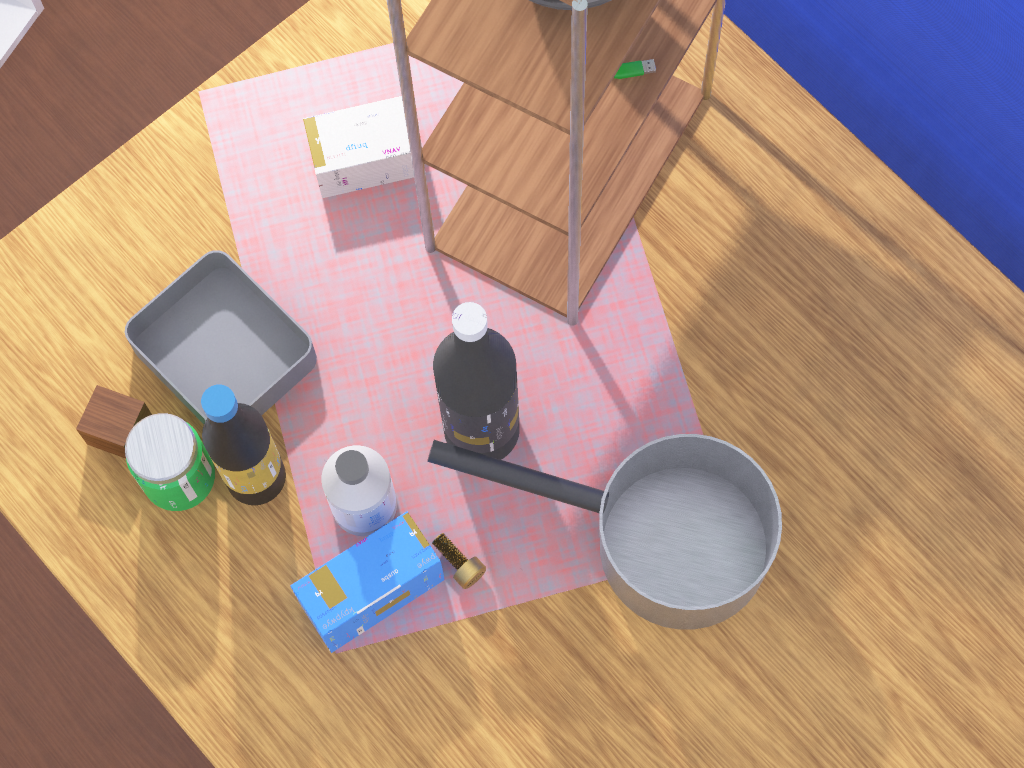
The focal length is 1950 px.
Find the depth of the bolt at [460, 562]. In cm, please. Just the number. 188
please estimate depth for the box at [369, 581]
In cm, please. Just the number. 182
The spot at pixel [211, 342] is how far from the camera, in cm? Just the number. 199
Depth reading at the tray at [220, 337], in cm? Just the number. 199
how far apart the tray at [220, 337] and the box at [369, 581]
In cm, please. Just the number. 33
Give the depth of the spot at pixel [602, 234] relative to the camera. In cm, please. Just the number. 201
